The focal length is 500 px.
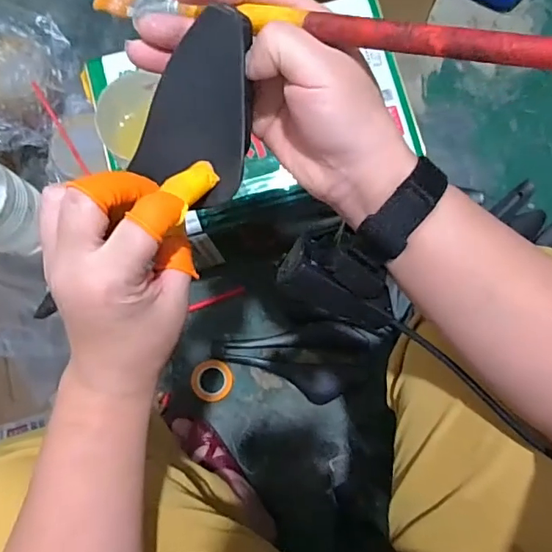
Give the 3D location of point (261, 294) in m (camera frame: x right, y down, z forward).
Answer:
(-0.021, 0.029, 0.757)

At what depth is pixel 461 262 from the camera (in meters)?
0.26

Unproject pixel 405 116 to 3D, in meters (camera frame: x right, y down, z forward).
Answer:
(0.148, -0.181, 0.563)

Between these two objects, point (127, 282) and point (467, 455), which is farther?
point (467, 455)

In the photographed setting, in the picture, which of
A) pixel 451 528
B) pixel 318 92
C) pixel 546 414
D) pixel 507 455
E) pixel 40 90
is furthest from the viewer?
pixel 40 90

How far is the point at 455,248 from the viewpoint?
25.8cm

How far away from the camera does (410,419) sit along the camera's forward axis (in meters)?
0.40

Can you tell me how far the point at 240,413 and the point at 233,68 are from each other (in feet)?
1.91

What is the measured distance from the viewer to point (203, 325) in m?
0.77

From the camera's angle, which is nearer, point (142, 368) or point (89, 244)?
point (89, 244)

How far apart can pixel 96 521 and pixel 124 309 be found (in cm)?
12.8

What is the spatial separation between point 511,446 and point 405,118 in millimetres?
376

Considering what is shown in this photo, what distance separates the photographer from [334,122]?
9.75 inches

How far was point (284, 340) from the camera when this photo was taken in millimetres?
758

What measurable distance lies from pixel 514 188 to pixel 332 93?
0.65m

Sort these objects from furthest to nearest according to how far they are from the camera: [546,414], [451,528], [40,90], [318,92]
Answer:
[40,90]
[451,528]
[546,414]
[318,92]

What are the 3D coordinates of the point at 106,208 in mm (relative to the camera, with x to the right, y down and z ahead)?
(-85, -33, 255)

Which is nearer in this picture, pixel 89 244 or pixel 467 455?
pixel 89 244

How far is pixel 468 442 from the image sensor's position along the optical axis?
350 millimetres

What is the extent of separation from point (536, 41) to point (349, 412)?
2.057 feet

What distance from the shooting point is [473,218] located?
0.27 m

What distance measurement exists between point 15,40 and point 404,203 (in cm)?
72.6

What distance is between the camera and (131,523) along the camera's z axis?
0.30m
